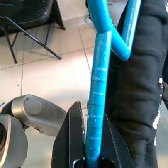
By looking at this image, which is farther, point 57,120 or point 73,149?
point 57,120

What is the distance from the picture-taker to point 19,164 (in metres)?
0.357

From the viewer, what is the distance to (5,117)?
35.1 cm

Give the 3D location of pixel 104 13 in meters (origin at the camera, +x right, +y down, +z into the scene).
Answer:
(0.007, -0.026, 0.061)

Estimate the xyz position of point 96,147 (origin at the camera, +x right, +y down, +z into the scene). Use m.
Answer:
(0.005, 0.025, 0.066)

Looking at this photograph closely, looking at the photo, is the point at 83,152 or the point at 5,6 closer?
the point at 83,152

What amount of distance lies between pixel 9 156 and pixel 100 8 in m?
0.343

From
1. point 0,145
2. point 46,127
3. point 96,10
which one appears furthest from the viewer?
point 46,127

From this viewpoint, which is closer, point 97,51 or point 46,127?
point 97,51

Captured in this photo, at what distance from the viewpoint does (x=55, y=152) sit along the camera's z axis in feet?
0.225

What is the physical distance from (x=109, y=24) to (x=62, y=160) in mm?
56

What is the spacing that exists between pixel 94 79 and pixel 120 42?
0.020m

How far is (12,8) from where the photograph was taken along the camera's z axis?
1.052 feet

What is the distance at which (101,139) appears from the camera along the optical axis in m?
0.075

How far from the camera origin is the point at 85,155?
6.7 cm

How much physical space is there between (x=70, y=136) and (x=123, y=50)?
4.6 centimetres

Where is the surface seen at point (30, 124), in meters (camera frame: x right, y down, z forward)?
(-0.148, 0.110, 0.445)

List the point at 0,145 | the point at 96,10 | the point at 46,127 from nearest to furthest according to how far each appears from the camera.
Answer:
the point at 96,10
the point at 0,145
the point at 46,127

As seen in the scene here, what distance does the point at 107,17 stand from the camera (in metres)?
0.062

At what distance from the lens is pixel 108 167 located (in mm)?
67

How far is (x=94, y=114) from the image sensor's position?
0.064 metres

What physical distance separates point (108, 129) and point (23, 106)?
0.390m

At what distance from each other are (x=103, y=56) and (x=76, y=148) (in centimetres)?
4.0
